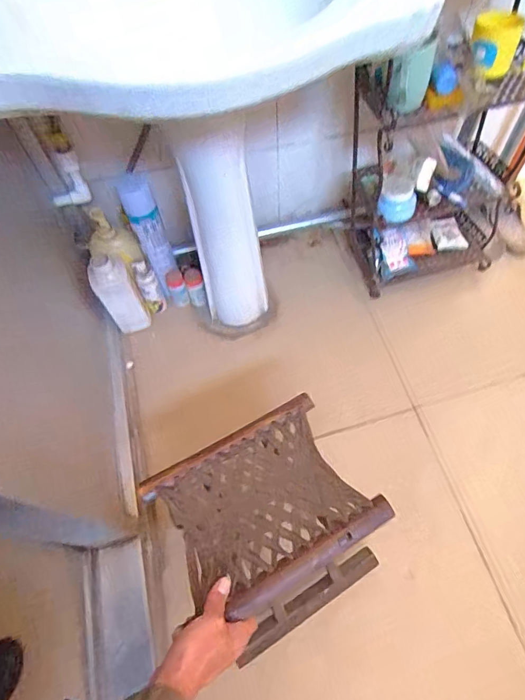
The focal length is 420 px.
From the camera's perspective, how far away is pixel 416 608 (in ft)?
2.710

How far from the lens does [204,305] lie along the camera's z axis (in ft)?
3.500

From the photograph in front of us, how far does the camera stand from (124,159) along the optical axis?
85.1 centimetres

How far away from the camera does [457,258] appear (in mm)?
1029

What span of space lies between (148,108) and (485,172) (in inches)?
30.21

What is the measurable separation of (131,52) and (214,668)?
0.944 meters

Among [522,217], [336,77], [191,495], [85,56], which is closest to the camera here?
[191,495]

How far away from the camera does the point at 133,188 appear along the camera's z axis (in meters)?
0.914

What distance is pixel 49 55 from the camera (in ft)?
2.339

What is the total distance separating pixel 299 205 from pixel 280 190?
7.6 centimetres

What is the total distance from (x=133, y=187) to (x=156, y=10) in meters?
0.335

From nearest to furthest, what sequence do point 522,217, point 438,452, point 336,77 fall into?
point 336,77 → point 438,452 → point 522,217

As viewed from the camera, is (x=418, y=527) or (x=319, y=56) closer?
(x=319, y=56)

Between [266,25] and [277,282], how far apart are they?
0.538 meters

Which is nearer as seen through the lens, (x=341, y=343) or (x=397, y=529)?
(x=397, y=529)

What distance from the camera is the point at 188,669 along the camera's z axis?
45.7 cm

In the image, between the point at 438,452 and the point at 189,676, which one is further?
the point at 438,452

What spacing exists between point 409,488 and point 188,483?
1.631 ft

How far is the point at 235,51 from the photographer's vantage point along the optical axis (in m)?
0.812

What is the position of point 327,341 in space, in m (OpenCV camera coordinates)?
(0.162, -0.025, 1.036)

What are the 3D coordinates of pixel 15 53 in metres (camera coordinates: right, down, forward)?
(-0.391, -0.475, 0.679)

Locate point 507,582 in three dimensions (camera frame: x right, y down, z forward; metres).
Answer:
(0.476, 0.447, 0.809)

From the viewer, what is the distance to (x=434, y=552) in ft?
2.816
